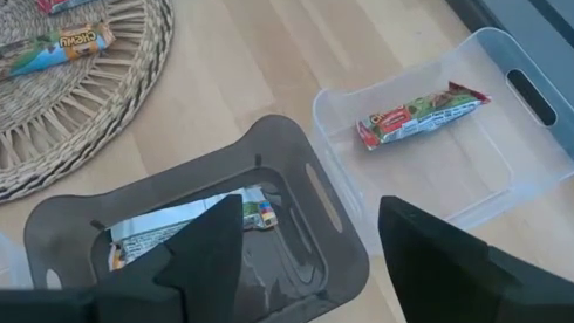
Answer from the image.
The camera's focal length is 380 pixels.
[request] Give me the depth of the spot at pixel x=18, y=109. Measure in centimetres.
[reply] 34.0 centimetres
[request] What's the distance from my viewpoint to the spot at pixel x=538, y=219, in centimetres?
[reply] 36.2 centimetres
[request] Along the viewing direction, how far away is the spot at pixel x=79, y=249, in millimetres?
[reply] 280 millimetres
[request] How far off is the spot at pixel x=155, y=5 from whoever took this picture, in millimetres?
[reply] 403 millimetres
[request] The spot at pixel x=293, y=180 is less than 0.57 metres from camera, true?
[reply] Yep
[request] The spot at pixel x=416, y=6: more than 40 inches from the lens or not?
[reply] Nope
